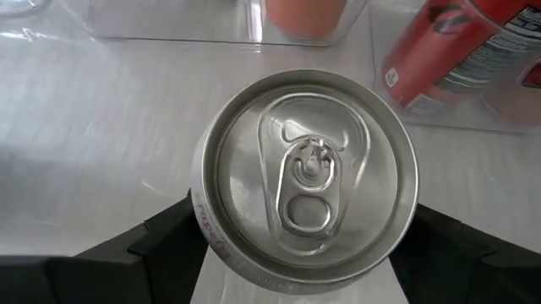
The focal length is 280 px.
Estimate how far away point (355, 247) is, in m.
0.075
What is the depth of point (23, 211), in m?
0.179
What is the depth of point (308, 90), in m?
0.081
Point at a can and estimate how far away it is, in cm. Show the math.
Position in the image: (305, 171)
Edges: (225, 261), (384, 103)
Apparent span = √((384 − 225)² + (261 − 103)²) = 224 px
Actual span ≈ 6.4 cm
Distance from the camera = focal length × actual span / apparent span = 280 × 6.4 / 224 = 8.0 cm
